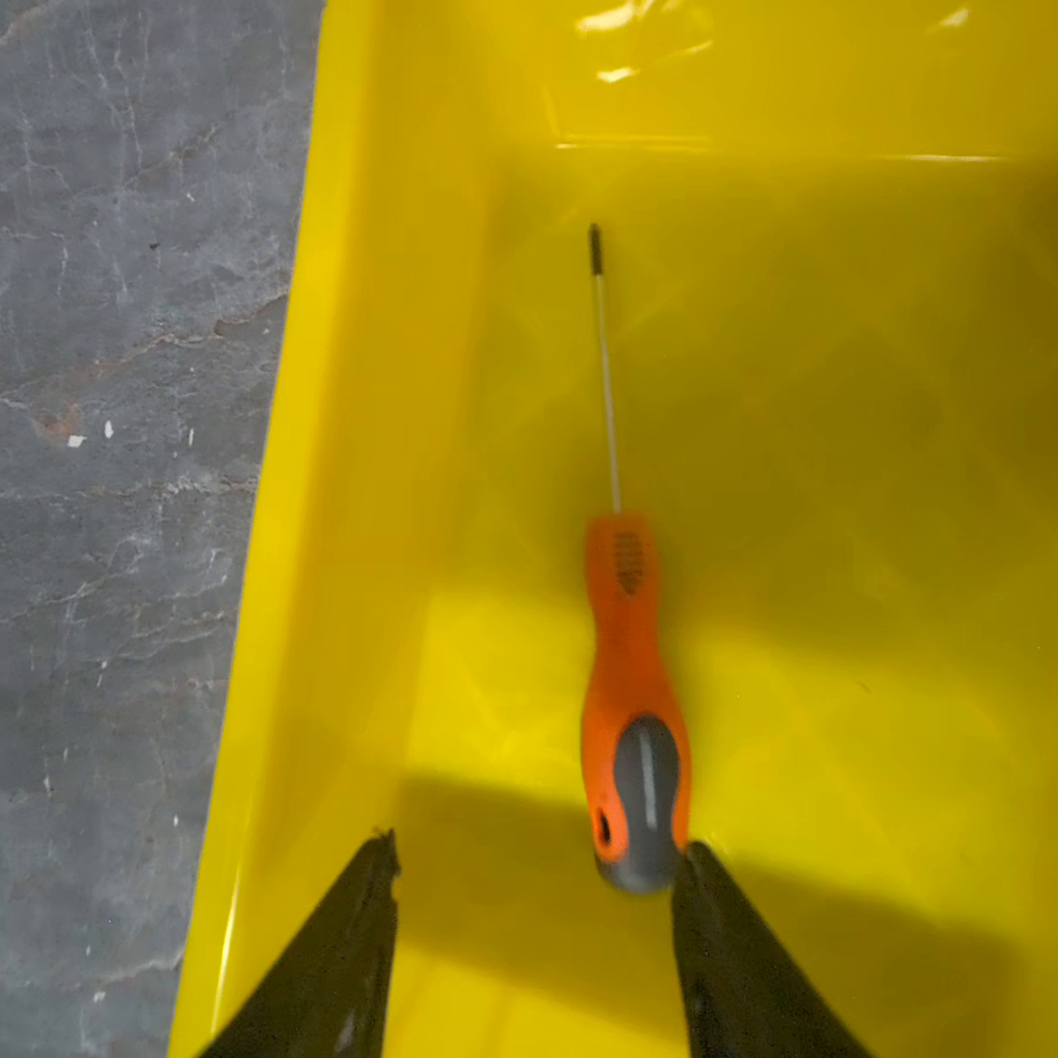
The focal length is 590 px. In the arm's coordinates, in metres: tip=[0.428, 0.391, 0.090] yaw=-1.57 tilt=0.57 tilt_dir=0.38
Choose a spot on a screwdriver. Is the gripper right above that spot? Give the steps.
Screwdriver: pixel (634, 718)
Where the gripper would land: (575, 770)
Error right in the picture ~ 0.014 m
Error up in the picture ~ 0.012 m
Picture right, in the arm's axes = (cos(yaw), sin(yaw)) = (cos(-1.57), sin(-1.57)) = (0.001, -1.000)
Picture up, in the arm's axes = (-sin(yaw), cos(yaw)) = (1.000, 0.001)
Move = error right * picture right + error up * picture up = 0.014 * (0.001, -1.000) + 0.012 * (1.000, 0.001) = (0.012, -0.014) m
New position = tip + move = (0.428, 0.391) + (0.012, -0.014) = (0.440, 0.377) m
Distance to move = sqrt(0.012**2 + (-0.014)**2) = 0.018 m
Lined up (within 0.02 m)? 0.018 < 0.02, so yes
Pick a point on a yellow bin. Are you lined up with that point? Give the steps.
Yellow bin: pixel (1016, 251)
Where the gripper would land: (575, 770)
Error right in the picture ~ 0.103 m
Error up in the picture ~ 0.114 m
Picture right, in the arm's axes = (cos(yaw), sin(yaw)) = (cos(-1.57), sin(-1.57)) = (0.001, -1.000)
Picture up, in the arm's axes = (-sin(yaw), cos(yaw)) = (1.000, 0.001)
Move = error right * picture right + error up * picture up = 0.103 * (0.001, -1.000) + 0.114 * (1.000, 0.001) = (0.114, -0.103) m
New position = tip + move = (0.428, 0.391) + (0.114, -0.103) = (0.542, 0.288) m
Distance to move = sqrt(0.114**2 + (-0.103)**2) = 0.154 m
Lined up (within 0.02 m)? 0.154 >= 0.02, so no
